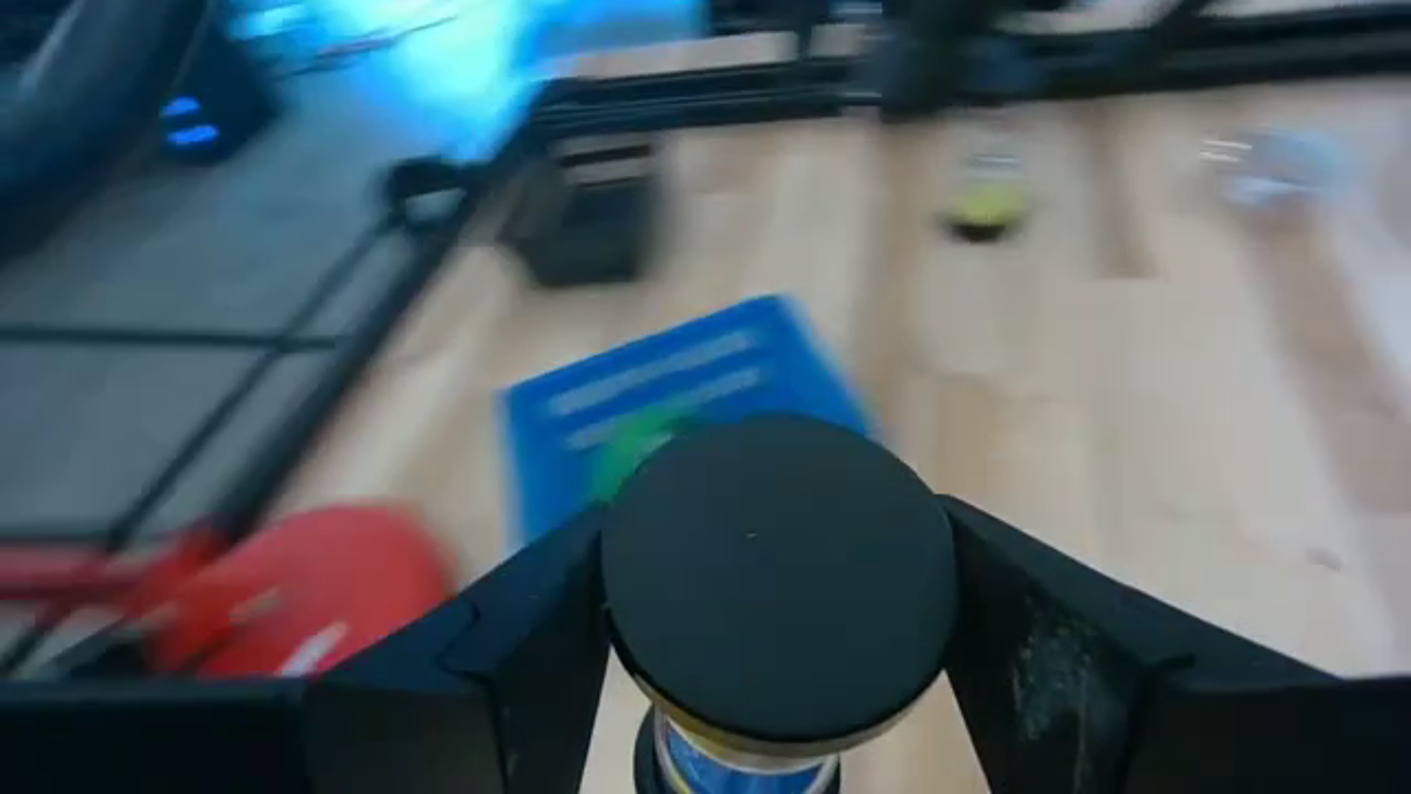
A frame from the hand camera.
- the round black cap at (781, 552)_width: 4.2cm
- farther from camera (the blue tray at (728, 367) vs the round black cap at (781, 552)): The blue tray
